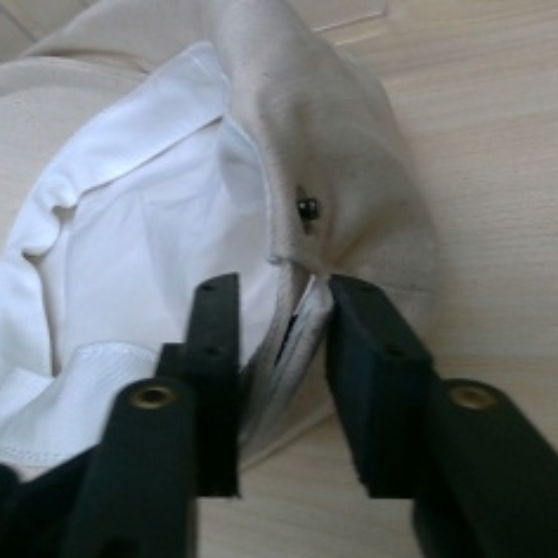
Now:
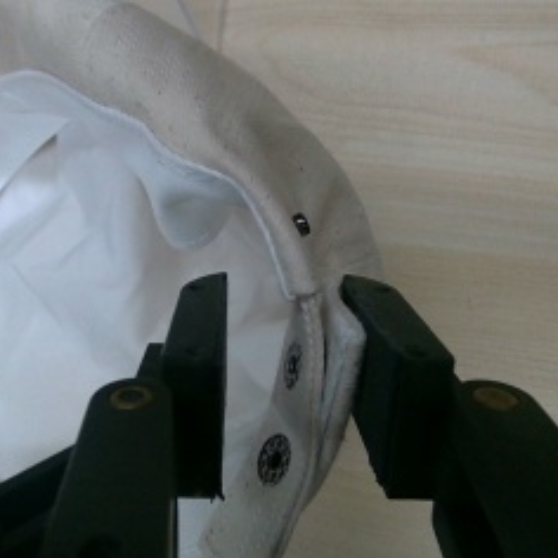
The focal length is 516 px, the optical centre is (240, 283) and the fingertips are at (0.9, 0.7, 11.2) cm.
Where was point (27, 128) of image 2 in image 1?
[204, 100]
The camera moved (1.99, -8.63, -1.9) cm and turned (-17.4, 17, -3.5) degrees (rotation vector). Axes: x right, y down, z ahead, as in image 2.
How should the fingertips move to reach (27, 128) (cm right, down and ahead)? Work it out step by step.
In image 1: (204, 100)
Lens distortion: small
With the camera's turn undone = (204, 100) rotated by (17.4, -17, 3.5) degrees = (38, -137)
Parallax in y = -137 - 128 = -265 px
Pixels from centre = -137 - 283 = -420 px
Depth = (focal length * move down - pixels from centre * move ahead) / parallax = (516 * (-8.63) - (-420) * (-1.9)) / (-265) = (-4453.08 - 798) / (-265) = -5251.08 / (-265) = 19.8 cm
Right of the camera = (x - centre x) * depth / focal length = (27 - 240) * 19.8 / 516 = -8.2 cm
Down from the camera = (y - centre y) * depth / focal length = (128 - 283) * 19.8 / 516 = -5.9 cm
From the fingertips = (right, down, depth) - fingertips = (-8.2, -5.9, 19.8) - (0.9, 0.7, 11.2) = (-9.1, -6.6, 8.6) cm
Between the fingers? no
